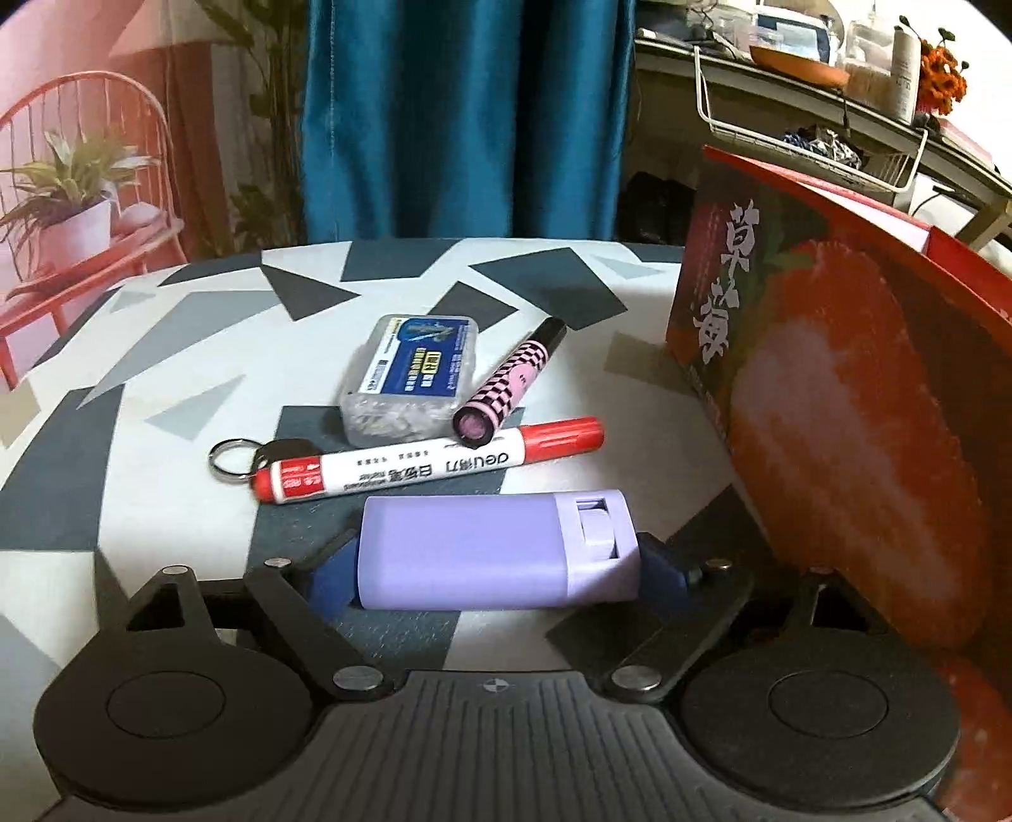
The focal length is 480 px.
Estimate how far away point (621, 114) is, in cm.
51.6
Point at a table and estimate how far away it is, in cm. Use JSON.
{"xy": [189, 353], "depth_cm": 25.4}
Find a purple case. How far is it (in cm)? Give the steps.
Position in the image: (497, 550)
Endpoints: (357, 556), (638, 547)
Apparent size = sqrt((638 - 357)^2 + (556 - 547)^2) = 281 px
Actual size: about 7.9 cm
Depth = focal length * actual size / apparent size = 480 * 7.9 / 281 = 13.5 cm
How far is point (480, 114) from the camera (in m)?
0.355
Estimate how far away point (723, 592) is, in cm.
8.3
